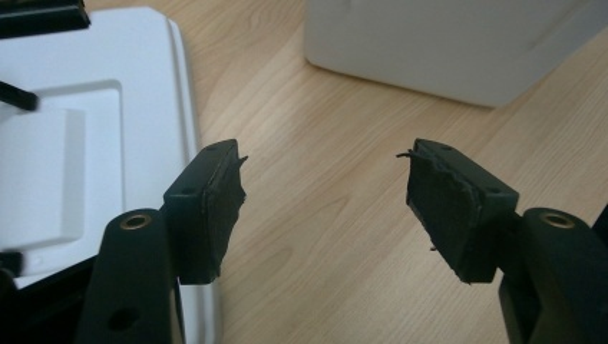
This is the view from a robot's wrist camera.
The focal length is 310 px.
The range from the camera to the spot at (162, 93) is 190 mm.
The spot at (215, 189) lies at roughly 80 mm from the camera.
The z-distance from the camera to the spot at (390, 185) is 207 mm.
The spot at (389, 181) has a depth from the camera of 208 mm.
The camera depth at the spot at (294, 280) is 181 mm.
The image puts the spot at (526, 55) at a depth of 179 mm.
